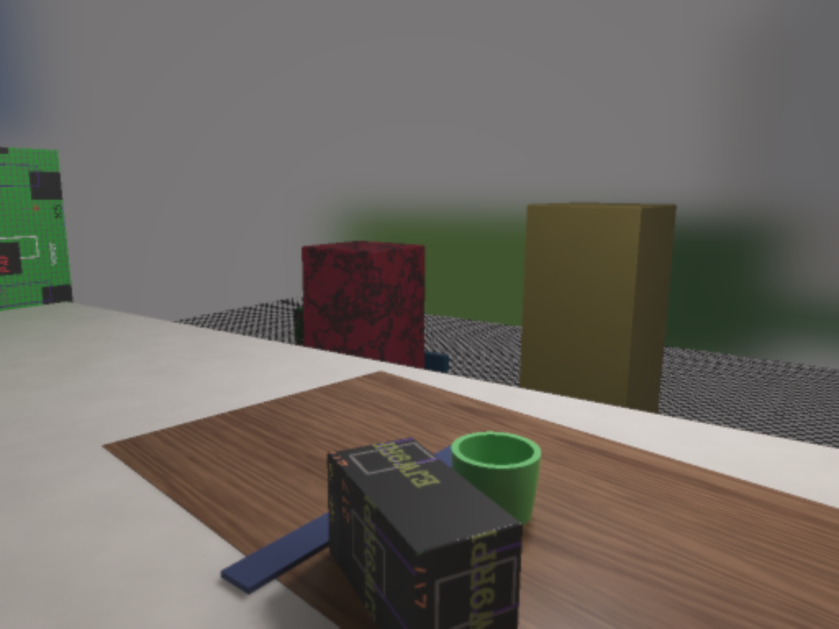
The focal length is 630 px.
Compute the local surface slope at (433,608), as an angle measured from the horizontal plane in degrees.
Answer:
About 90 deg
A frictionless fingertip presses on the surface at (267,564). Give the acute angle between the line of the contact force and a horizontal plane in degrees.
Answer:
About 89 deg
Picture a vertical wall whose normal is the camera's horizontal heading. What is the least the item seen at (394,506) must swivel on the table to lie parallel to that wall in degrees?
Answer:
About 63 deg
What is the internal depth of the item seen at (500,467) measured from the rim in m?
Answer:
About 0.040 metres
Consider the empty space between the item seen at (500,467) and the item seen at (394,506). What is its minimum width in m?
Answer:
About 0.033 metres
